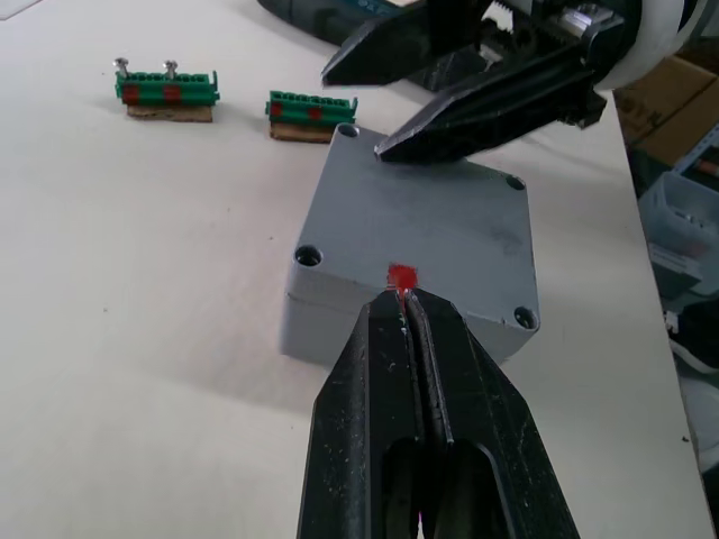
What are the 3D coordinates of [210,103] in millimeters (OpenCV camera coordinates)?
(-81, -88, 238)

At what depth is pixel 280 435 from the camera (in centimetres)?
15.2

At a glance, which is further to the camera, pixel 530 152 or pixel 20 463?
pixel 530 152

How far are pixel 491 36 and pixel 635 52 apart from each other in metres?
0.057

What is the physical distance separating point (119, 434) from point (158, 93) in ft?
0.549

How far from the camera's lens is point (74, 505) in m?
0.126

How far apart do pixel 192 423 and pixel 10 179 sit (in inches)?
5.40

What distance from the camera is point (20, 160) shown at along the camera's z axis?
0.640 feet

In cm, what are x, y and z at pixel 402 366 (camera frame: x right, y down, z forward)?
(0.6, 1.5, 6.8)

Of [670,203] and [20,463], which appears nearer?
[20,463]

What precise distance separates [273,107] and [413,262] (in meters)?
0.144

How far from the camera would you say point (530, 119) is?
0.150 meters

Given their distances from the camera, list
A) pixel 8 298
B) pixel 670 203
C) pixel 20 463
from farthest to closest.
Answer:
pixel 670 203, pixel 8 298, pixel 20 463

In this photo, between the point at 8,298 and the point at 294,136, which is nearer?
the point at 8,298

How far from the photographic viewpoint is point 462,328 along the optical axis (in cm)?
7.6

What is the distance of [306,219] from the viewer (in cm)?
13.5

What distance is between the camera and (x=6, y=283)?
0.526 feet

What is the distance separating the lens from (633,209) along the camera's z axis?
0.924 ft

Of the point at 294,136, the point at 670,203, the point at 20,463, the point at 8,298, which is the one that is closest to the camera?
the point at 20,463

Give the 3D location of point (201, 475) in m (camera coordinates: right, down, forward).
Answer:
(-0.050, 0.066, 0.138)

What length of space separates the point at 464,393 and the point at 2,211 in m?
0.202

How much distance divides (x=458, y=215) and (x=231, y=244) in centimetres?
10.0

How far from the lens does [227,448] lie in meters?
0.145
